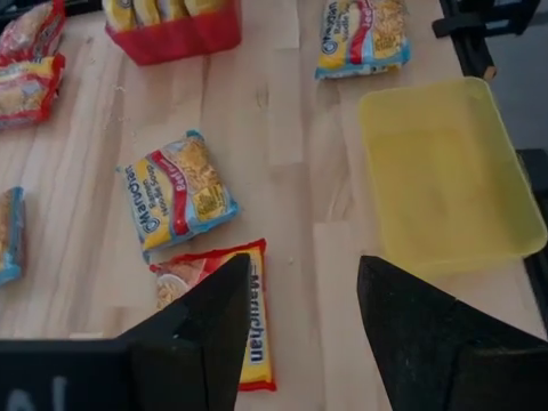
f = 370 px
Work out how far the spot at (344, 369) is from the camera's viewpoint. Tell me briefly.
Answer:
Approximately 0.340 meters.
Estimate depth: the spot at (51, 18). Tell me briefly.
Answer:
I'd estimate 0.598 meters.
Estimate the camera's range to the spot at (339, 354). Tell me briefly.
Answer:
The camera is 0.347 meters from the spot at (339, 354).
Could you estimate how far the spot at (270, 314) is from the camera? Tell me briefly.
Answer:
Roughly 0.373 meters from the viewpoint.
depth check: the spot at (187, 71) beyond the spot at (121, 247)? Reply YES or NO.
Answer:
YES
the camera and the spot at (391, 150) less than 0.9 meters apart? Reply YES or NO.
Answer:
YES
